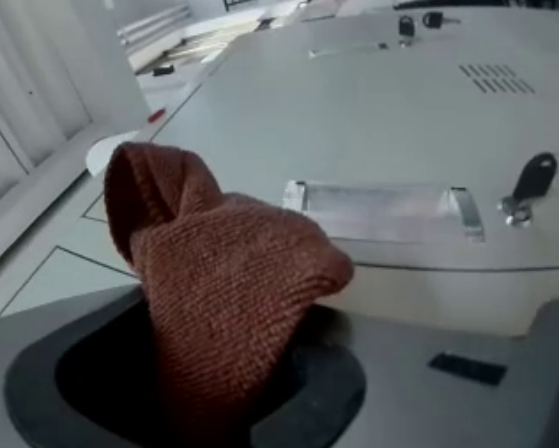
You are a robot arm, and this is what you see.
- Depth-wise, which is further back, pixel x=96, y=13 or pixel x=50, y=255?
A: pixel x=96, y=13 B: pixel x=50, y=255
- A
- Depth-wise, which is further back, pixel x=193, y=100 or pixel x=124, y=20?
A: pixel x=124, y=20 B: pixel x=193, y=100
- A
- Depth-wise, which is further back, pixel x=326, y=23 or pixel x=336, y=278?
A: pixel x=326, y=23 B: pixel x=336, y=278
- A
- Estimate the camera's range to pixel x=55, y=163.
A: 34 in B: 24 in
- A
